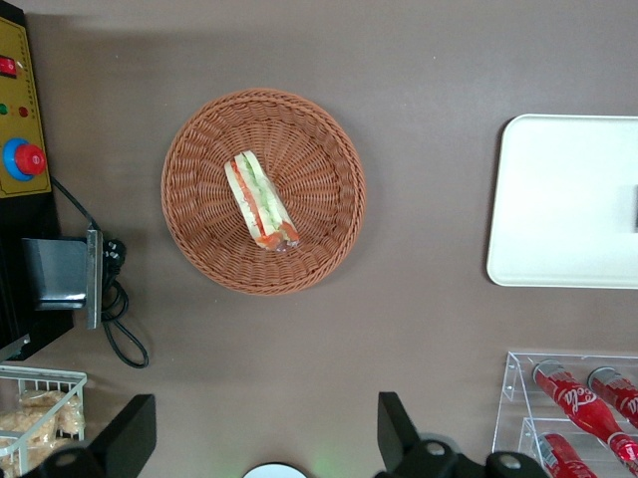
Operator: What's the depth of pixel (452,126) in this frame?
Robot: 57.6 centimetres
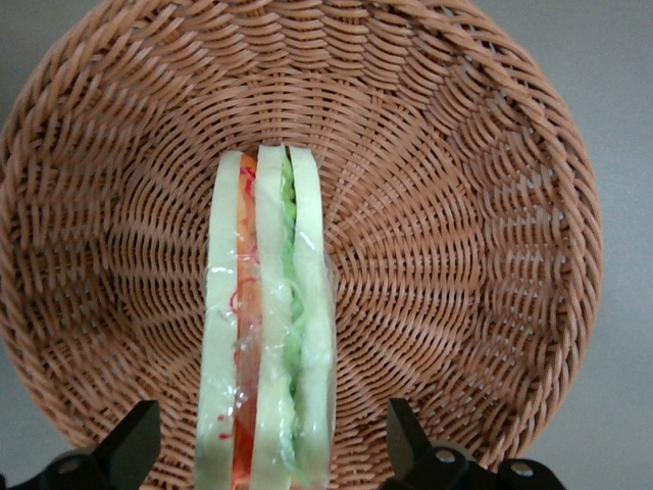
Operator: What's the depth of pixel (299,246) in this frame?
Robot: 16.6 centimetres
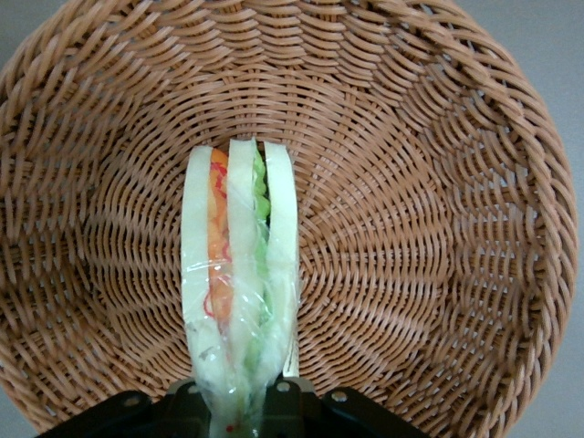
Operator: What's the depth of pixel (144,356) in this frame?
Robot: 22.3 centimetres
